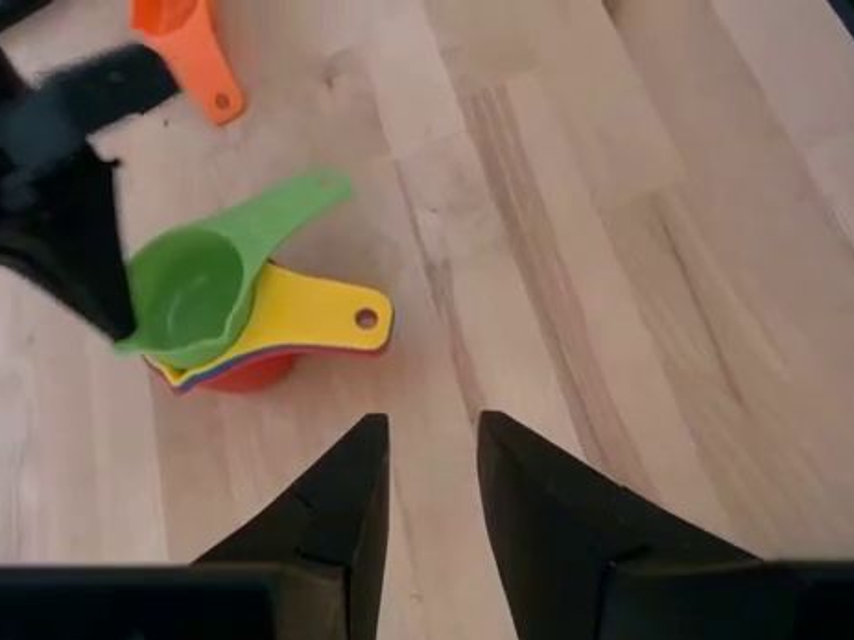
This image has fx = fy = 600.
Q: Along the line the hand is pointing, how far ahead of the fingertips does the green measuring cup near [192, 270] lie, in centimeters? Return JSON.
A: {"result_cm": 21.2}
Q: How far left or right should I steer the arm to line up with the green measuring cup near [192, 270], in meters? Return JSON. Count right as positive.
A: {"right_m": -0.112}
